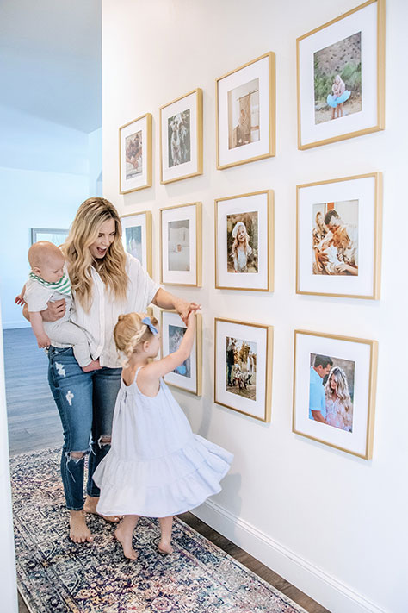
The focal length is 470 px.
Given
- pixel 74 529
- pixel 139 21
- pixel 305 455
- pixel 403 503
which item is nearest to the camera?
pixel 403 503

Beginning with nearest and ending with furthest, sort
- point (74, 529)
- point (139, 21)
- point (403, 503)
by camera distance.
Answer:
point (403, 503) < point (74, 529) < point (139, 21)

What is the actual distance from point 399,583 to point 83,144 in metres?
7.06

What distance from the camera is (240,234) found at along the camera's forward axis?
1994 millimetres

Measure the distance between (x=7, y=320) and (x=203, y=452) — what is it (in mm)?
8471

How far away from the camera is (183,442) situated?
200 centimetres

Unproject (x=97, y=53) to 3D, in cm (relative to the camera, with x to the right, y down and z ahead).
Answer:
(-86, -206, 384)

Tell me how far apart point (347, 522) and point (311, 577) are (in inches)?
12.4

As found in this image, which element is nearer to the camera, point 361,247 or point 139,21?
point 361,247

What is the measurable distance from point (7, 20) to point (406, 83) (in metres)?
3.07

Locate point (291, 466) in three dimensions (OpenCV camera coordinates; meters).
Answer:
(0.34, 0.63, 1.86)

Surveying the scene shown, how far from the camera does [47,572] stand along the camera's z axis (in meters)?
1.94

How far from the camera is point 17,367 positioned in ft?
19.2

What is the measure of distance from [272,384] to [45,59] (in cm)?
356

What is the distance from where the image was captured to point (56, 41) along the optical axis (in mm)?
3641

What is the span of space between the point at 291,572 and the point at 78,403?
113cm

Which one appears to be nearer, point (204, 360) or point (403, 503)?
point (403, 503)

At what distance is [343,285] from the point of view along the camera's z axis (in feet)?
5.19

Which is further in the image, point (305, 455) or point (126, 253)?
point (126, 253)

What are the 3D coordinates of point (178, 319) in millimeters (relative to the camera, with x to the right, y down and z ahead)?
(-131, 67, 2432)

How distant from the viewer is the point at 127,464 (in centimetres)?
199

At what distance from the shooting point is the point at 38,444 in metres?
3.38

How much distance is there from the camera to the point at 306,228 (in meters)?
1.70
